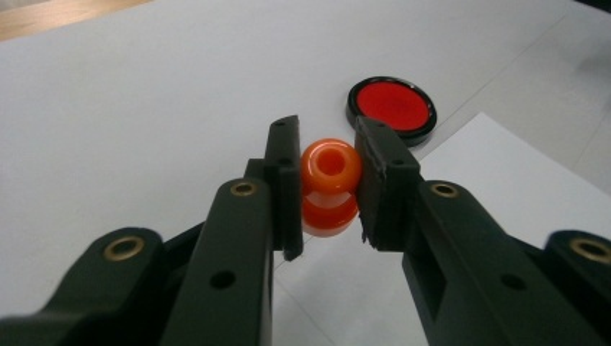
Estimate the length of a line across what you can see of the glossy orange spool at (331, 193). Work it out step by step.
Real size ~ 3.4 cm
Opposite edges: (331, 139), (331, 234)
Size in pixels = 234 - 139 = 95 px
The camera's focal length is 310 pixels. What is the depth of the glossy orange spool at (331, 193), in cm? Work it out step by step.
Distance = focal length * real size / size in pixels = 310 * 3.4 / 95 = 11.1 cm
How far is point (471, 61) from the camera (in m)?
0.308
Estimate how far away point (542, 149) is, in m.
0.241
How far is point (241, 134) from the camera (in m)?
0.219
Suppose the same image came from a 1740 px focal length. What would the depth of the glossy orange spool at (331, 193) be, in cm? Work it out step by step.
Distance = focal length * real size / size in pixels = 1740 * 3.4 / 95 = 62.3 cm
